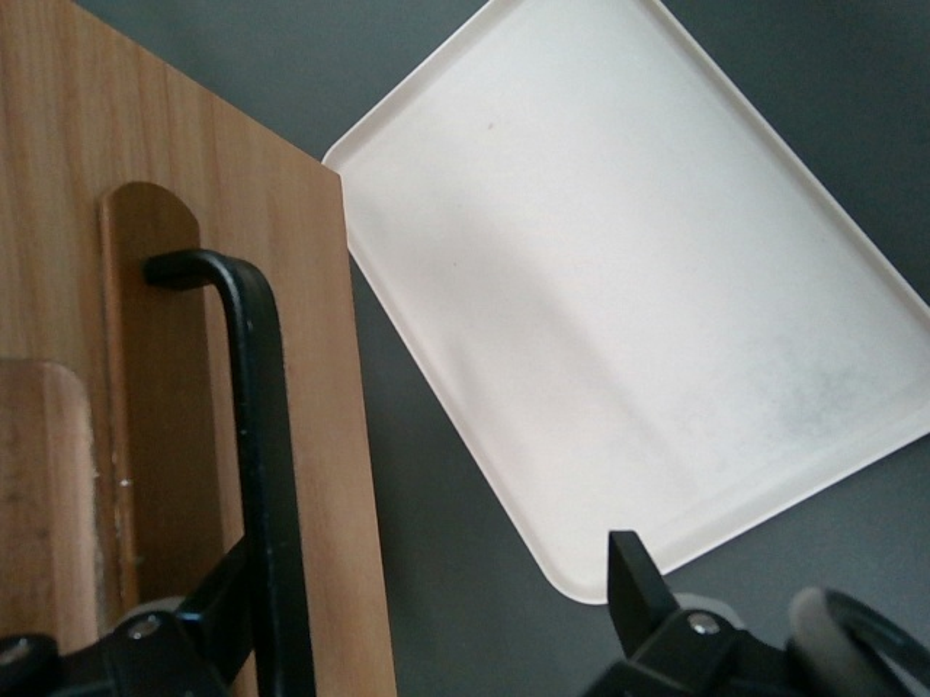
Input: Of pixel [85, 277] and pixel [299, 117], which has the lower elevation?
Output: Pixel [299, 117]
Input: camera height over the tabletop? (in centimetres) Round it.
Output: 38 cm
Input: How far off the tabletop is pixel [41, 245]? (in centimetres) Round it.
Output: 29 cm
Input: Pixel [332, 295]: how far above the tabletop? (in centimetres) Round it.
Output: 18 cm
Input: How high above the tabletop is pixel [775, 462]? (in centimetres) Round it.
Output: 0 cm
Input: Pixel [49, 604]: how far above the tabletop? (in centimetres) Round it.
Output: 30 cm
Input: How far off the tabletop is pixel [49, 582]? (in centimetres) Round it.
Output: 29 cm
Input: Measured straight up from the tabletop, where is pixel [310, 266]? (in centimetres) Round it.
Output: 19 cm
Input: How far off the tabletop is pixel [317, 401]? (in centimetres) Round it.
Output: 20 cm
